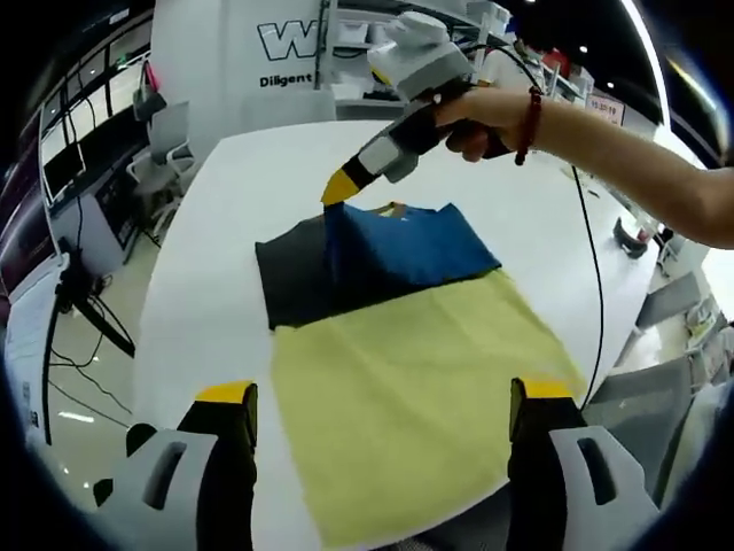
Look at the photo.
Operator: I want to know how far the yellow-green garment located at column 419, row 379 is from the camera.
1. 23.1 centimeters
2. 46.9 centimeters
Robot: 1.
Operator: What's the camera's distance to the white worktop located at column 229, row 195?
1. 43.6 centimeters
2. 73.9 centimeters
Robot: 1.
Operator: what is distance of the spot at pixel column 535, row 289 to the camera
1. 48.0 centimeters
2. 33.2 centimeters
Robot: 2.
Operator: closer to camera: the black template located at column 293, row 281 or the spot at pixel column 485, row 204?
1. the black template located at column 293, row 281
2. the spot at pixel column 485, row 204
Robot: 1.
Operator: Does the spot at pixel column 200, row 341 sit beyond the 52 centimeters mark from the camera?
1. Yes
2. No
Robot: 2.
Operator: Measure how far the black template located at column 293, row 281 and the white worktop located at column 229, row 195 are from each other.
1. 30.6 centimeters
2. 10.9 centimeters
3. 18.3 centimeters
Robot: 1.
